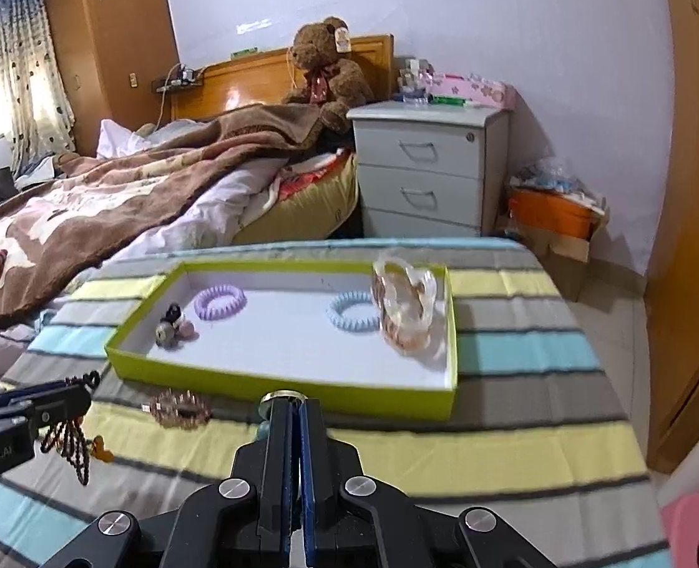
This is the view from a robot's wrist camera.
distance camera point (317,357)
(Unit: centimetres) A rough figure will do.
30 cm

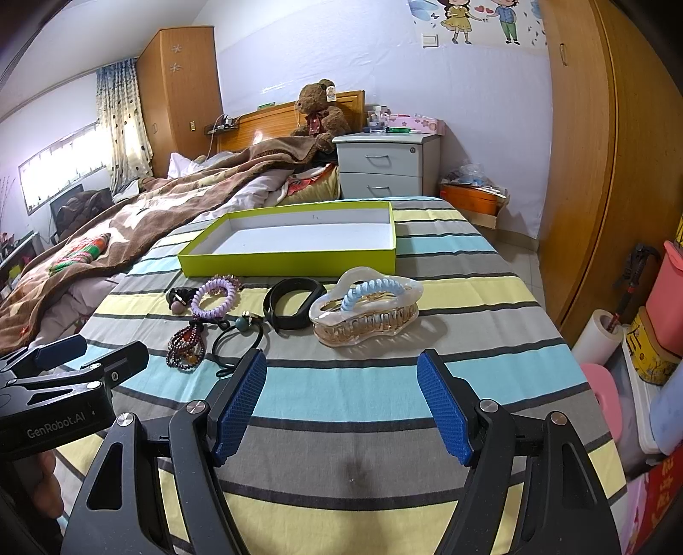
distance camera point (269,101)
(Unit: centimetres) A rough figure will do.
159 cm

